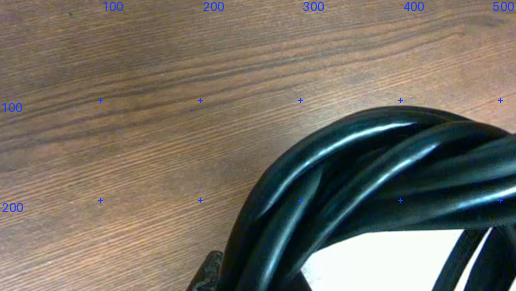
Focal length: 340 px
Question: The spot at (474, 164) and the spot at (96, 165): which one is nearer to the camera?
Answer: The spot at (474, 164).

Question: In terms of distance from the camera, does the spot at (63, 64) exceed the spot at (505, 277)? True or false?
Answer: True.

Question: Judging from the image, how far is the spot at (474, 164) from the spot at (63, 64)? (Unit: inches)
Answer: 9.3 in.

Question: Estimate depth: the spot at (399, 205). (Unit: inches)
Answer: 3.1 in.

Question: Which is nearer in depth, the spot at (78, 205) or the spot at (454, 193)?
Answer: The spot at (454, 193).

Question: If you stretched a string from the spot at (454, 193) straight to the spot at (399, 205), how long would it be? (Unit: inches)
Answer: 0.5 in.

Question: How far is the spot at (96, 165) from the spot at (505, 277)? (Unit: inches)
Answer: 8.9 in.

